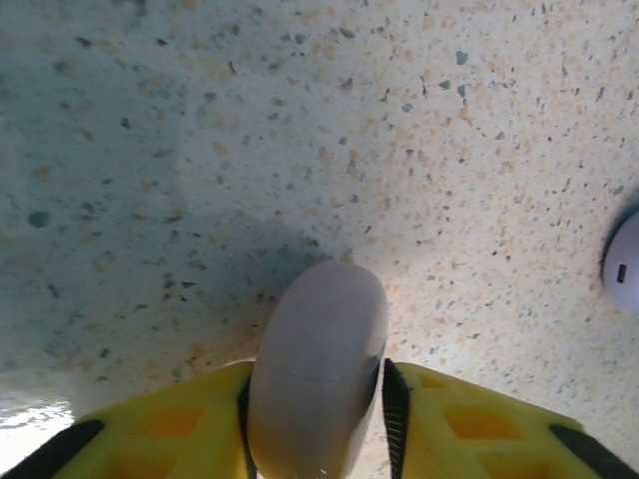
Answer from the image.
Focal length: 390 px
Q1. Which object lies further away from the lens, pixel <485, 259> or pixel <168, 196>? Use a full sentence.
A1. Comparing pixel <485, 259> with pixel <168, 196>, the object at greater depth is pixel <485, 259>.

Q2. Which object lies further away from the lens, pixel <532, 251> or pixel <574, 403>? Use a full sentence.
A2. Of pixel <532, 251> and pixel <574, 403>, the camera is farther from pixel <574, 403>.

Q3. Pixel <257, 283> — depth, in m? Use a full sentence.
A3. Pixel <257, 283> appears at a camera distance of 0.097 meters.

